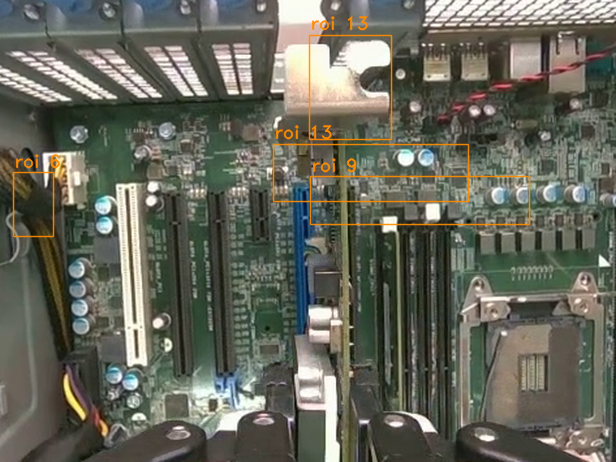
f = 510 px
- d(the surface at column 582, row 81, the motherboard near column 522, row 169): 4.9 cm
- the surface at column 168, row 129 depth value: 24.1 cm
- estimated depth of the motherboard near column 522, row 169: 25.9 cm
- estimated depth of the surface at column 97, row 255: 23.9 cm
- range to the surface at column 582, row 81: 22.9 cm
